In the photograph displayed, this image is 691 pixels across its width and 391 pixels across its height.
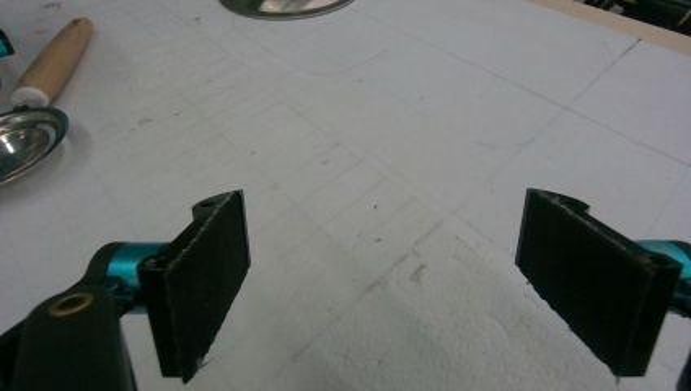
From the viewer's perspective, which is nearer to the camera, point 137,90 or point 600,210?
point 600,210

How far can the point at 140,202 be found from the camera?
7.41 inches

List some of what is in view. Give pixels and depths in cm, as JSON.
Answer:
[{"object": "handle", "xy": [52, 51], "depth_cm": 26.1}]

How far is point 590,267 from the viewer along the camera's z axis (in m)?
0.077

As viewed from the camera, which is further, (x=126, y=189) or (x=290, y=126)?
(x=290, y=126)

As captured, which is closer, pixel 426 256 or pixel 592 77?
pixel 426 256

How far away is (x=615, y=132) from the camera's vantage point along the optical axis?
0.704 feet

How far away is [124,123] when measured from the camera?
0.232m

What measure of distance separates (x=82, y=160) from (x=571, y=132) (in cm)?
29.6

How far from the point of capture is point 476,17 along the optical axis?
12.43 inches

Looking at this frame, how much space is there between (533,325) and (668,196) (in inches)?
4.44

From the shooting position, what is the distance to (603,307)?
0.241 feet

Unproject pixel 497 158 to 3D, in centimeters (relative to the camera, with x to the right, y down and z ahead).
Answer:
(8.8, -2.1, 20.3)

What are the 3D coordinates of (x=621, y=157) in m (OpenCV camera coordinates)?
(0.159, -0.022, 0.201)

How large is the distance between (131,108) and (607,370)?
0.297 metres

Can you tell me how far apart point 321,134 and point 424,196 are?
0.248 feet

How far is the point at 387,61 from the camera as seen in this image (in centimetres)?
27.2

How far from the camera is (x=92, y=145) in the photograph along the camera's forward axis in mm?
218
